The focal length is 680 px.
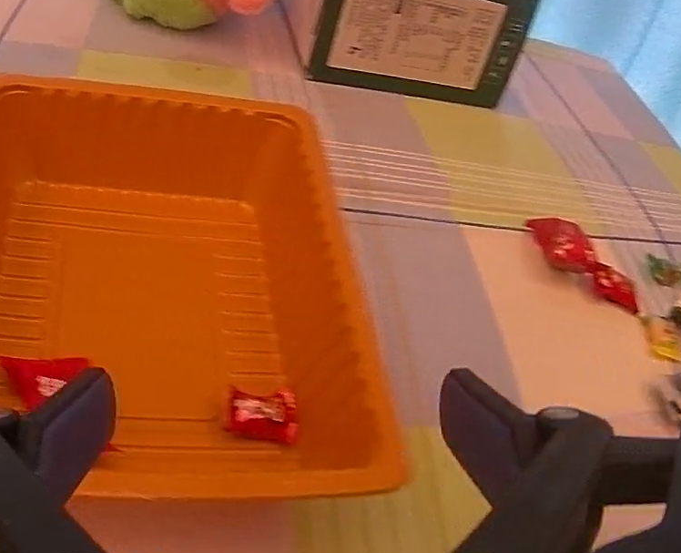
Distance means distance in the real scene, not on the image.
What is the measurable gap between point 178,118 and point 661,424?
0.385 metres

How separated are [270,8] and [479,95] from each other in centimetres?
24.3

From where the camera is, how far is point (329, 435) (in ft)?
1.047

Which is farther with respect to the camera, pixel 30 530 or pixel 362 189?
pixel 362 189

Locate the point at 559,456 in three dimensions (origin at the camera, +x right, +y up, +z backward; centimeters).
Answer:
(3.0, -2.5, -8.8)

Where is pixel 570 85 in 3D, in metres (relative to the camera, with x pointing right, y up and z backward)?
(0.289, 0.231, -0.788)

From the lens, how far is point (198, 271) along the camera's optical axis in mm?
406

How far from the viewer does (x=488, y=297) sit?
46.9 centimetres

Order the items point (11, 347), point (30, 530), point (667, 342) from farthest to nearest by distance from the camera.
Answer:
1. point (667, 342)
2. point (11, 347)
3. point (30, 530)

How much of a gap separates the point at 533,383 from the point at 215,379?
0.663 feet

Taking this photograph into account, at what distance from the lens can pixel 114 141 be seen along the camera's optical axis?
0.413 metres

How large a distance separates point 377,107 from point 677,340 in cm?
33.1

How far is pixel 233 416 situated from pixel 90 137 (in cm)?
20.8

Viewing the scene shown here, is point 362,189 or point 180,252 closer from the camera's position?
point 180,252

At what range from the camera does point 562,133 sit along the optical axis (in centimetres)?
67.6

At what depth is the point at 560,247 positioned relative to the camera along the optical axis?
0.492 m

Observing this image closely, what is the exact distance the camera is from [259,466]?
32.7 cm

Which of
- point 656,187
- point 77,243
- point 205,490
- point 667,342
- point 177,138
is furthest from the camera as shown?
point 656,187

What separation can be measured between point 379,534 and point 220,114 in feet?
0.889

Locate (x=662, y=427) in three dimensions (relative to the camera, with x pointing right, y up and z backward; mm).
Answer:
(223, -107, -425)

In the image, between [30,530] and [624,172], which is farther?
[624,172]

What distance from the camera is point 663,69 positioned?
950 mm

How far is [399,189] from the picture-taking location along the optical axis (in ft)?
1.727
